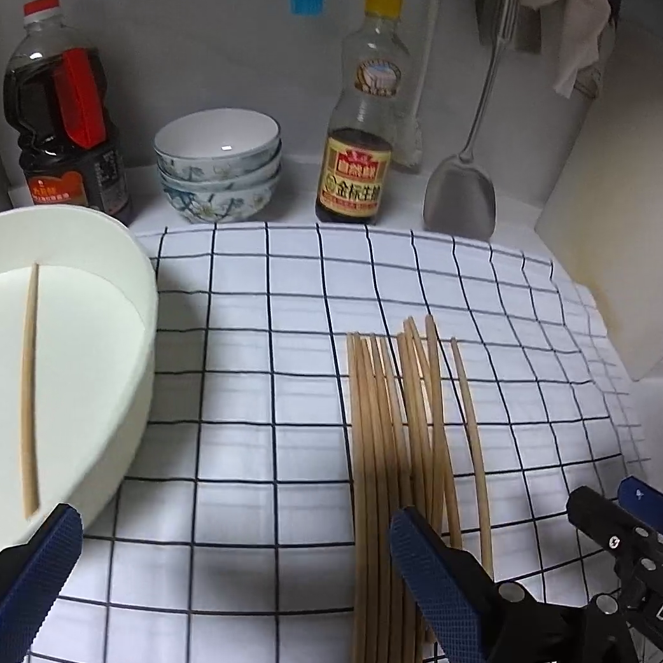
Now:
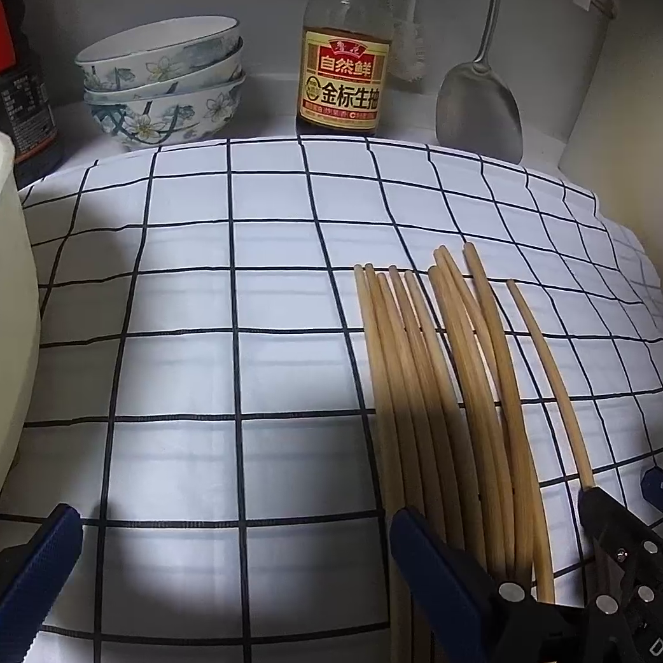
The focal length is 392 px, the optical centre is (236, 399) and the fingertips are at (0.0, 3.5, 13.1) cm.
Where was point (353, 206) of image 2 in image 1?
[351, 285]
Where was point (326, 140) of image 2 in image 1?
[337, 229]
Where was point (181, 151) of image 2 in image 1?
[232, 231]
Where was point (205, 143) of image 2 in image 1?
[249, 225]
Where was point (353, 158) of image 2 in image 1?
[355, 245]
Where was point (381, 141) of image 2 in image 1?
[377, 229]
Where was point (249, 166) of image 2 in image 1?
[281, 250]
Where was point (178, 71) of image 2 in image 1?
[235, 173]
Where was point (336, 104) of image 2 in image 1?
[347, 197]
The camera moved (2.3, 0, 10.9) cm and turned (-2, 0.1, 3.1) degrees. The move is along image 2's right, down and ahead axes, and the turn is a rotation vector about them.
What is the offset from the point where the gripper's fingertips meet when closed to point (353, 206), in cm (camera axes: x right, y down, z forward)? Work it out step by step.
Match in image 1: (351, 285)
Lens distortion: too large to triangulate
Depth ≈ 20.3 cm
Right of the camera ≈ 6.9 cm
Down from the camera ≈ -11.4 cm
Offset = (right, down, depth) - fingertips = (6.9, -11.4, 20.3) - (0.0, 3.5, 13.1) = (6.9, -14.9, 7.2) cm
Between the fingers? no
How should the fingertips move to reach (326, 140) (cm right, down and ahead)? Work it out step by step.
Match in image 1: (337, 229)
Lens distortion: too large to triangulate
Depth ≈ 21.5 cm
Right of the camera ≈ 6.0 cm
Down from the camera ≈ -17.3 cm
Offset = (right, down, depth) - fingertips = (6.0, -17.3, 21.5) - (0.0, 3.5, 13.1) = (6.0, -20.8, 8.4) cm
Between the fingers? no
